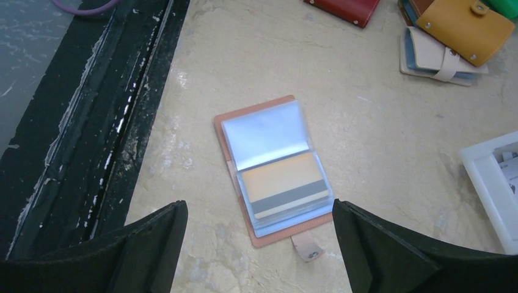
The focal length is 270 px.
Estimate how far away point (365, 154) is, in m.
0.330
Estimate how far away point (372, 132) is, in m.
0.340
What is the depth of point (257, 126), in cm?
31.0
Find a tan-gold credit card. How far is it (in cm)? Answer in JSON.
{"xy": [284, 183], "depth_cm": 29.5}
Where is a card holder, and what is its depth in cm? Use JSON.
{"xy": [429, 60], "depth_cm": 35.6}
